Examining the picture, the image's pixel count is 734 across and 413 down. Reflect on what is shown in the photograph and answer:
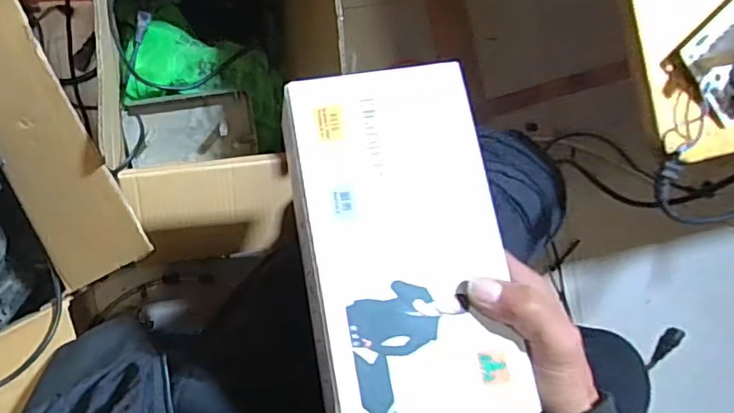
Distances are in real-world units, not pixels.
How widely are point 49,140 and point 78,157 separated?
38mm

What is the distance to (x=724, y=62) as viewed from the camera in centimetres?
41.9

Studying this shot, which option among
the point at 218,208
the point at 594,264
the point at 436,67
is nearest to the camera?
the point at 436,67

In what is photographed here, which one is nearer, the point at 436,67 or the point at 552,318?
the point at 552,318

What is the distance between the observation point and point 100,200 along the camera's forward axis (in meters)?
0.511

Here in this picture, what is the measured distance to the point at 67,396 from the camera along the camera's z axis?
1.509 ft

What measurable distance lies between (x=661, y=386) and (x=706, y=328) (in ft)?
0.646

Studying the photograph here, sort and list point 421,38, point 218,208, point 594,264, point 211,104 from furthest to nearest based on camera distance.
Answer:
point 594,264, point 421,38, point 211,104, point 218,208

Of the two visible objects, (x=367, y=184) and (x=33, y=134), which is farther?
(x=33, y=134)

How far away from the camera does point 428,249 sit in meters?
0.378

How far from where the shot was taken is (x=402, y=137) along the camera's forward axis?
1.302 feet

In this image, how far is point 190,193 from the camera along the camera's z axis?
2.018 feet

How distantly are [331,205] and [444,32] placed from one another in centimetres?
60.8

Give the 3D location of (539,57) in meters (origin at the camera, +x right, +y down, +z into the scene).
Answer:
(0.259, -0.232, 0.987)

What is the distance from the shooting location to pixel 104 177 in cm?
50.3

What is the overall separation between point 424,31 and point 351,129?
61.4cm

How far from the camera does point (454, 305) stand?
36.9 cm

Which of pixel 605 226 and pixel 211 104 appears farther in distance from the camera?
pixel 605 226

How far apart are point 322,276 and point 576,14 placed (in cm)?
70.7

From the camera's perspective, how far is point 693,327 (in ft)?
4.502

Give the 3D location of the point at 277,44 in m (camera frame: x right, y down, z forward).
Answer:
(-0.123, -0.217, 0.773)

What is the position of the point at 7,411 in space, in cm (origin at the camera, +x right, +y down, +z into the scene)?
(-35.6, 20.4, 51.4)

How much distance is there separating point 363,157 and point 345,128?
0.023 m
